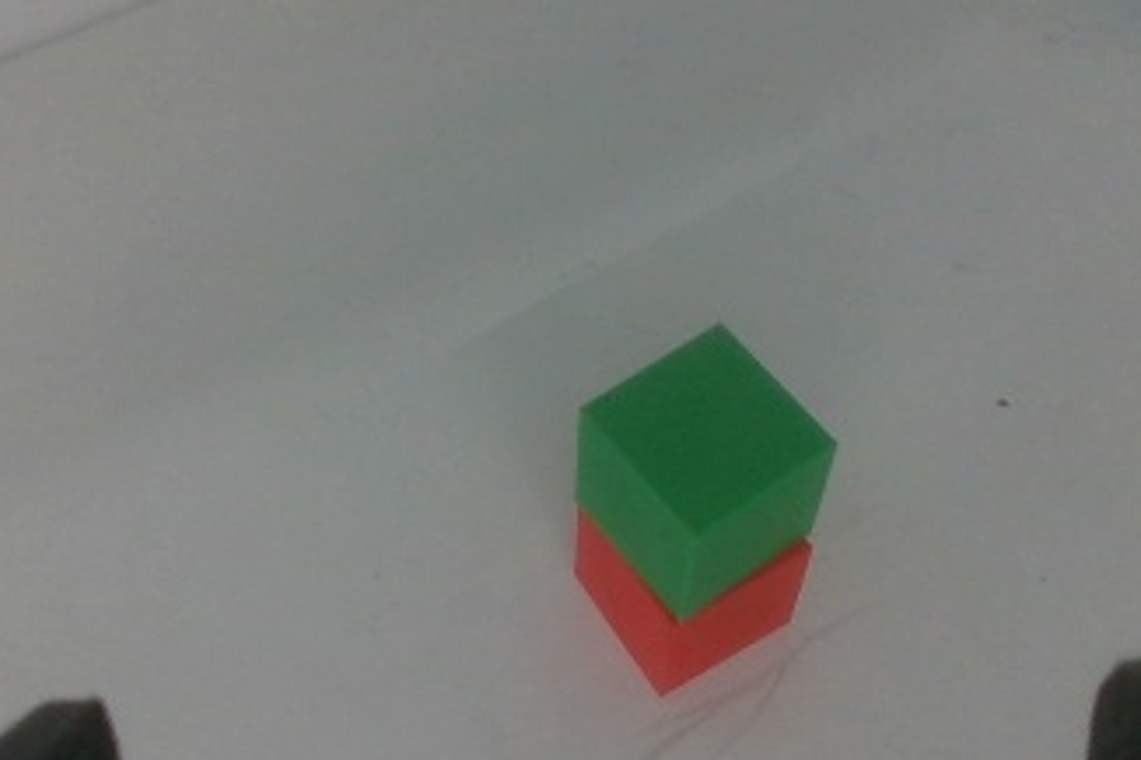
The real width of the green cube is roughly 6.5 cm.
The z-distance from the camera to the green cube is 41.1 cm.
